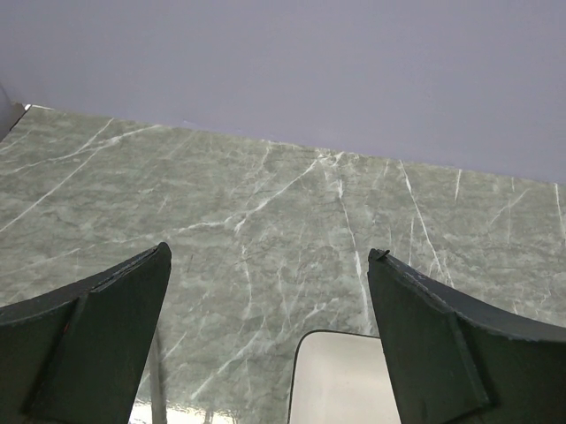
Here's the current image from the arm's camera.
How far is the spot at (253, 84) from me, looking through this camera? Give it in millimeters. ~441mm.
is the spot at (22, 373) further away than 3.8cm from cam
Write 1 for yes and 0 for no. 1
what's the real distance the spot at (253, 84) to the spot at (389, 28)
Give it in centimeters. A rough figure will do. ~17cm.
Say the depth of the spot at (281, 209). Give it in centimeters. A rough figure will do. ~43cm.
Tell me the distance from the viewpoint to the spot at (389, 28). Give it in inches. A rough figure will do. ~15in.
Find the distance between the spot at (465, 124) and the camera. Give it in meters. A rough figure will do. ~0.46m.
